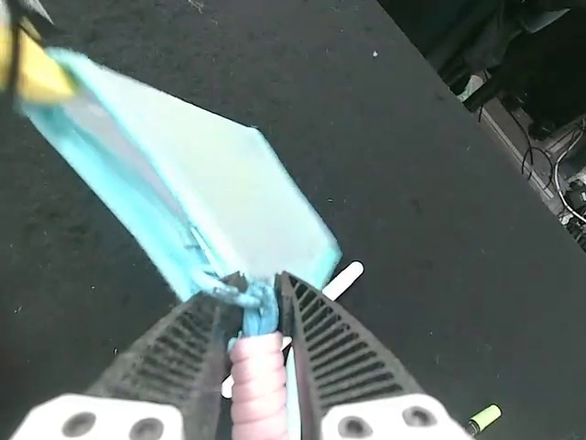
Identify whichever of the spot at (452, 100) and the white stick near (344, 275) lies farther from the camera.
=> the spot at (452, 100)
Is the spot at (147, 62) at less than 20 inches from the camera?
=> yes
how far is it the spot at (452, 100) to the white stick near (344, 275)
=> 9.1 inches
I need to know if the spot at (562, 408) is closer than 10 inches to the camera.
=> no
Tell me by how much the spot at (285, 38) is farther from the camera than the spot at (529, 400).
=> 2.2 inches
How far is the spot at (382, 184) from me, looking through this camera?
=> 14.6 inches
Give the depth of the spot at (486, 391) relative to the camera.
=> 13.1 inches
